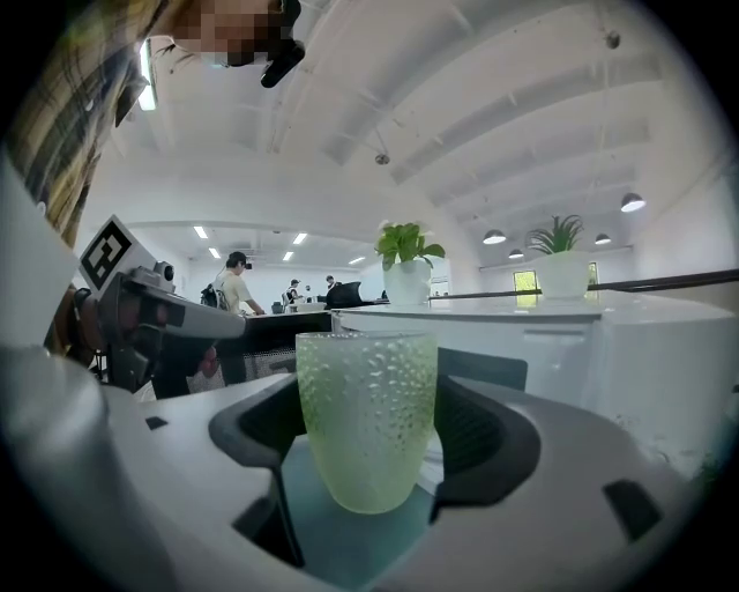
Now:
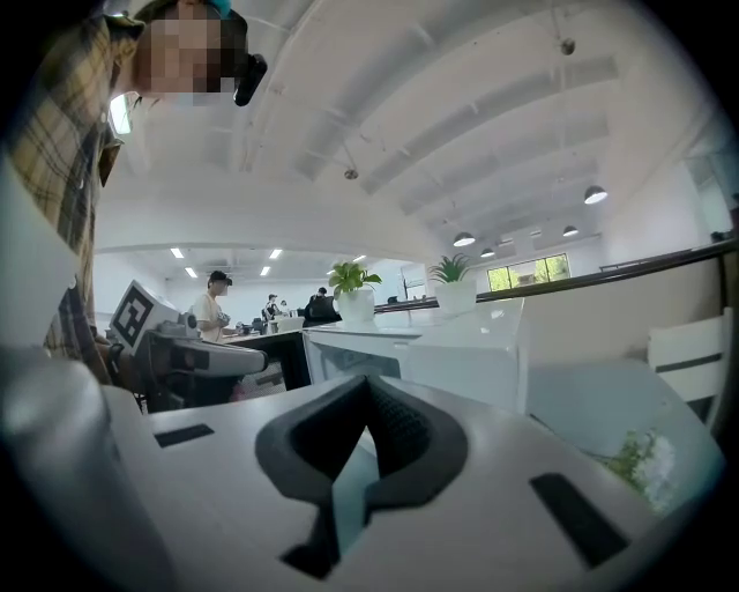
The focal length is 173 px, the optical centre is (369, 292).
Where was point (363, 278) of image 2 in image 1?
[418, 248]
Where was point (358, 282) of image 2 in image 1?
[415, 251]
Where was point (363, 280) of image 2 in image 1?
[418, 251]
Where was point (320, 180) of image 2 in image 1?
[348, 166]
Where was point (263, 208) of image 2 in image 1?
[290, 191]
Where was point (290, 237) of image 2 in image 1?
[315, 221]
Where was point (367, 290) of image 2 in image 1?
[425, 264]
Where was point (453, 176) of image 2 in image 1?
[487, 169]
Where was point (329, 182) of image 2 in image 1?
[358, 167]
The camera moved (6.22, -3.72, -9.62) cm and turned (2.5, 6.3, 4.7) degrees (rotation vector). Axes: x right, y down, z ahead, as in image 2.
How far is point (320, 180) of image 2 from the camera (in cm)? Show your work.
Same point in image 1: (348, 166)
Lens distortion: too large to triangulate
Depth ≈ 298.4 cm
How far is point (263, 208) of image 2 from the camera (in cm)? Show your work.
Same point in image 1: (290, 191)
Lens distortion: too large to triangulate
Depth ≈ 243.6 cm
